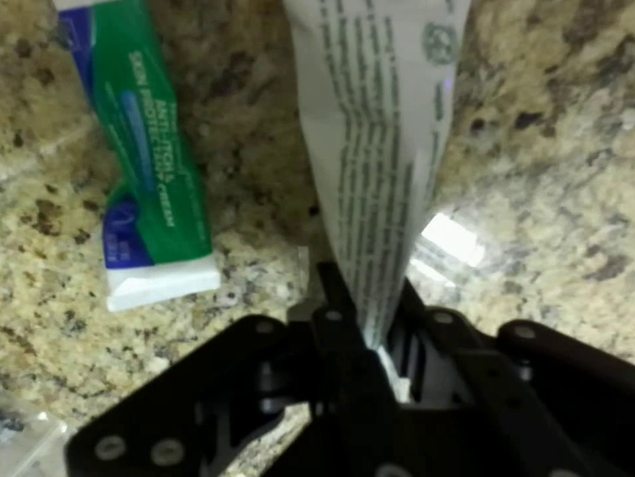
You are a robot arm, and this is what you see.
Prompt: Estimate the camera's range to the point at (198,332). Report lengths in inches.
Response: 7.1 in.

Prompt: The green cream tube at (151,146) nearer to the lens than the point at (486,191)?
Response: Yes.

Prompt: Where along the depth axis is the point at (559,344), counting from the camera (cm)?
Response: 12.0 cm.

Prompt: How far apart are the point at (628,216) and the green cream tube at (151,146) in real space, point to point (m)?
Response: 0.157 m.

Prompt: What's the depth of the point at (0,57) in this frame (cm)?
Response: 13.9 cm.

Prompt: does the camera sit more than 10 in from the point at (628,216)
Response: No.

